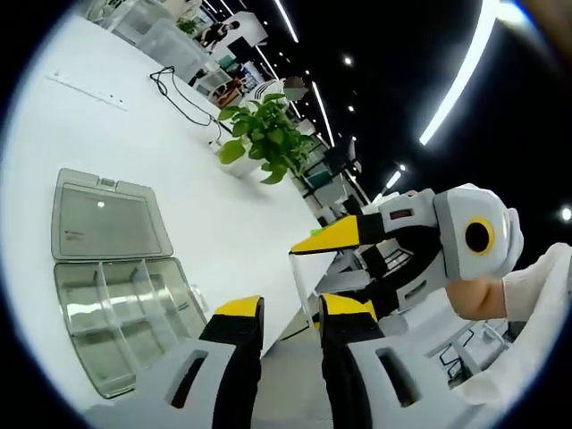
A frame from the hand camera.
- Distance, the point at column 196, row 65 to the point at column 357, row 327? Give it in cm.
- Around 122.7 cm, point to point.
- How distant is the point at column 351, row 219 from the point at column 431, row 164? Give it in cm.
- Just about 393.8 cm.
- Need depth of the point at column 197, row 220 from the camera. Give it in cm.
- Roughly 33.7 cm from the viewpoint.
- How far off is the point at column 197, row 220 from the point at column 431, row 314? Give it in cm.
- 257.9 cm
- Say whether the point at column 431, row 314 is located less than 80 cm from the camera that shot this. Yes or no?
- No.
